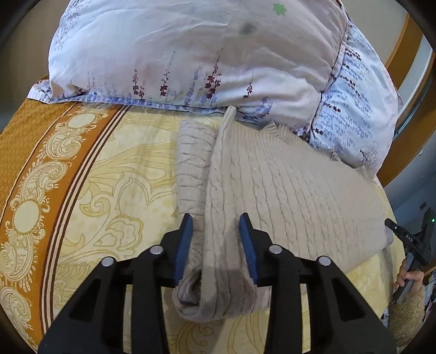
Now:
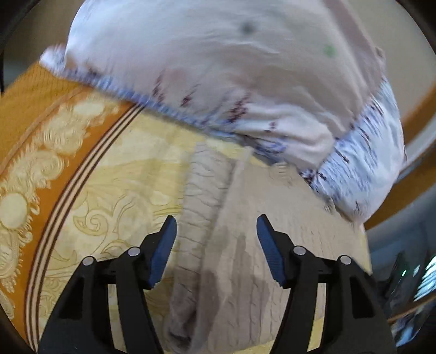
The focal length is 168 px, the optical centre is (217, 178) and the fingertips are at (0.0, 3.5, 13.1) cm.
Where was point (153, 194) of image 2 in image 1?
[148, 171]
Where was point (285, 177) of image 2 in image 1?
[278, 136]
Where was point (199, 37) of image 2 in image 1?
[158, 32]
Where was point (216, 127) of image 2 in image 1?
[197, 105]
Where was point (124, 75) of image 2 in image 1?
[105, 85]
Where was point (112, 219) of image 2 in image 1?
[113, 199]
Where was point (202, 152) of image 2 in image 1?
[186, 126]
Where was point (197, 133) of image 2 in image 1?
[182, 115]
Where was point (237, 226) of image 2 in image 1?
[230, 187]
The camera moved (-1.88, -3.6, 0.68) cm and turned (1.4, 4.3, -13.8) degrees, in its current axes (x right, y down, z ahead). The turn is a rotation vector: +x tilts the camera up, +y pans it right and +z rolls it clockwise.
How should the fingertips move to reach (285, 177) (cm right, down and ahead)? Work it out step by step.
In image 1: (278, 136)
Lens distortion: too large to triangulate
Estimated depth ~ 25.9 cm
Right of the camera ~ 11.2 cm
Down from the camera ~ -0.1 cm
Offset = (right, down, depth) - fingertips = (11.2, -0.1, 25.9) - (0.0, 3.5, 13.1) = (11.2, -3.6, 12.8) cm
Between the fingers? no
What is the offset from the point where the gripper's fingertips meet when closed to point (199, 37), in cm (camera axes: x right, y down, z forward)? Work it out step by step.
In image 1: (158, 32)
Lens distortion: too large to triangulate
Estimated depth ~ 12.2 cm
Right of the camera ~ -1.7 cm
Down from the camera ~ -13.9 cm
Offset = (right, down, depth) - fingertips = (-1.7, -13.9, 12.2) - (0.0, 3.5, 13.1) = (-1.7, -17.4, -0.9) cm
Between the fingers? no
